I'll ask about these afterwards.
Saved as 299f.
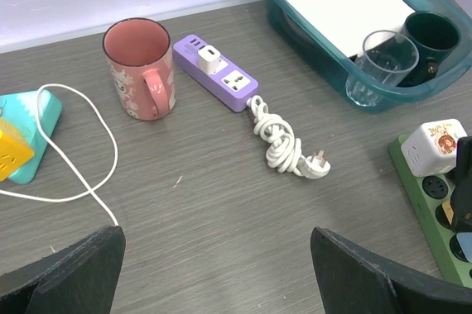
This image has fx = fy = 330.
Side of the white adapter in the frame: right.
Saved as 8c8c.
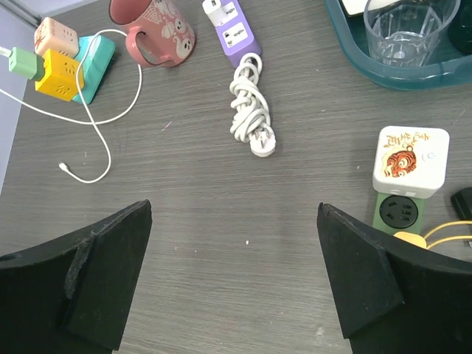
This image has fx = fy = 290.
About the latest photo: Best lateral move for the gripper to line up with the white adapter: right.
